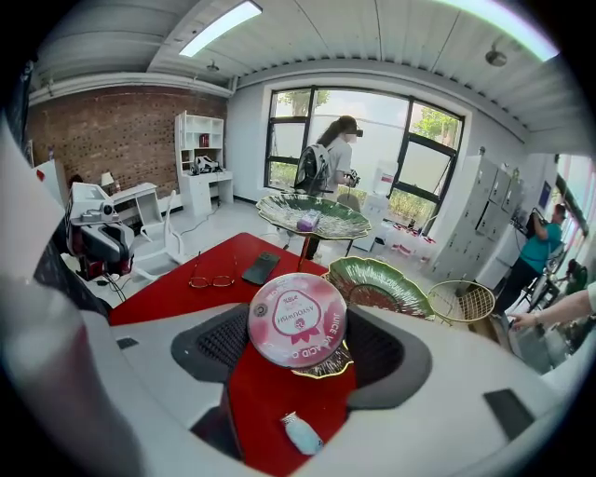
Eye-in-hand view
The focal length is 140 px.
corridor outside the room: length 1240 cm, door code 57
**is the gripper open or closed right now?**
It's open, with its two dark jaws apart on either side of a round pink item.

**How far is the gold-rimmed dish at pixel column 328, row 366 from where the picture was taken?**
0.205 m.

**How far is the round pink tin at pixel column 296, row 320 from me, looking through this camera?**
0.081 m.

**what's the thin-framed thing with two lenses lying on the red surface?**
a pair of glasses

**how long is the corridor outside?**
1240 cm

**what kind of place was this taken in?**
an office-like room with a brick wall

